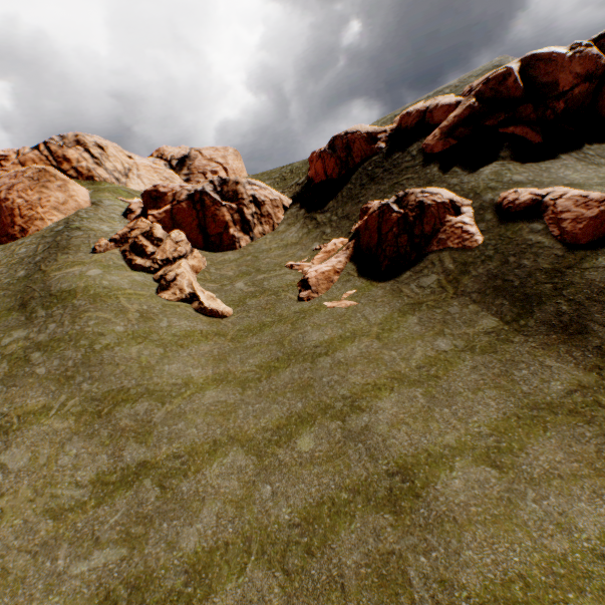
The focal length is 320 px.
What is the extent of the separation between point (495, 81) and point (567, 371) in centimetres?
1898

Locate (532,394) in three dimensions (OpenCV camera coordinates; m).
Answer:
(7.12, 2.87, 10.04)

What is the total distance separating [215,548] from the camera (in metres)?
8.24

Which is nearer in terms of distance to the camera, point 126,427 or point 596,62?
point 126,427

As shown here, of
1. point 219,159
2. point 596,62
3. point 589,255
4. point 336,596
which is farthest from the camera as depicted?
point 219,159

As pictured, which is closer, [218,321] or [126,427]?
[126,427]

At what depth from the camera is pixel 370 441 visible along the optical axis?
9790 millimetres

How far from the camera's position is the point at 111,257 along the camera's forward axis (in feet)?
66.4

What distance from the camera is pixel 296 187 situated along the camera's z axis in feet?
112

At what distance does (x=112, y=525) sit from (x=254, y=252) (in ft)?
61.7

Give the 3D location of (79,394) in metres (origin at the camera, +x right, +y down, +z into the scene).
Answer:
(-8.84, 3.66, 12.50)

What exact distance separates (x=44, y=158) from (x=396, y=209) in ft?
163

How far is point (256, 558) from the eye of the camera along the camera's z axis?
7958 mm

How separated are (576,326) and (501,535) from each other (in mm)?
7547

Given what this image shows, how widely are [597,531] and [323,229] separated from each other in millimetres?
20833

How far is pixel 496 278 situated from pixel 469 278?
1.05 metres

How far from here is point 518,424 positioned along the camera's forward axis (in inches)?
370

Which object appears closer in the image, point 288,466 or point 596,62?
point 288,466

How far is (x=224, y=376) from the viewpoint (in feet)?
44.1

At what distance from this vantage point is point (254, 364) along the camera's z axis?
45.7ft

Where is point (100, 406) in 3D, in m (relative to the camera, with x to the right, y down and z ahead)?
(-7.76, 4.01, 12.12)

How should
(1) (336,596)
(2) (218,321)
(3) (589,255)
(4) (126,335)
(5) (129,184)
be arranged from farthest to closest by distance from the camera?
(5) (129,184)
(2) (218,321)
(4) (126,335)
(3) (589,255)
(1) (336,596)

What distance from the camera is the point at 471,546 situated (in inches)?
279
